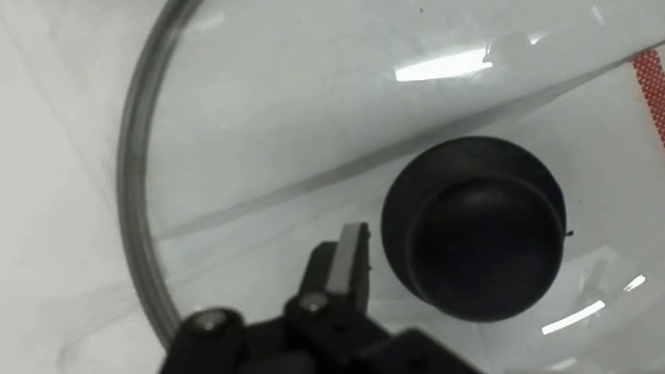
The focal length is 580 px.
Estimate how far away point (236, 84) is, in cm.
21.1
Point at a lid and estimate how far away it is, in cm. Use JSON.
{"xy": [387, 27], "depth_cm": 20.8}
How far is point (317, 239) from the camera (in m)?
0.23
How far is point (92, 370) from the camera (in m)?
0.24
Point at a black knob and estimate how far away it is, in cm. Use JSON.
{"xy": [474, 215], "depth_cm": 17.0}
